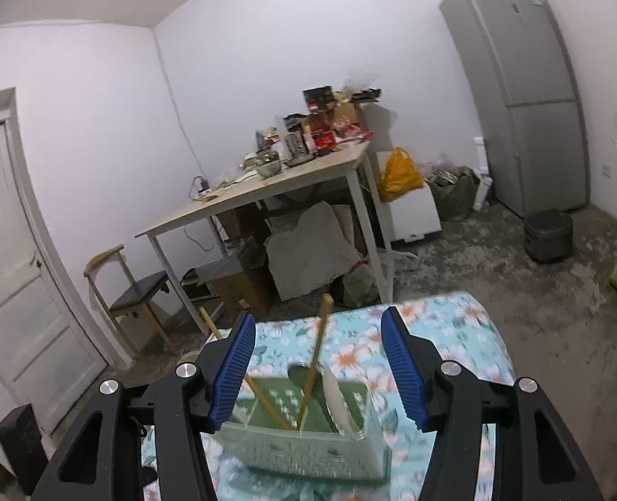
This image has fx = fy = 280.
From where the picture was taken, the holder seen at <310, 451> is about 0.20 m away.
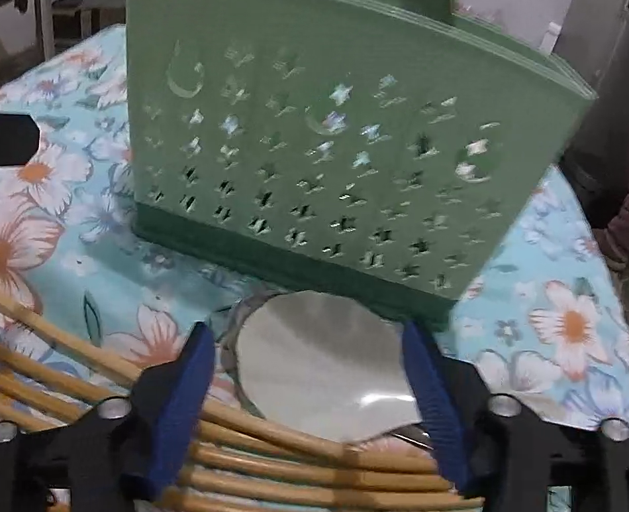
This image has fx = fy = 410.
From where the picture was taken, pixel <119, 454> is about 0.06 m away.
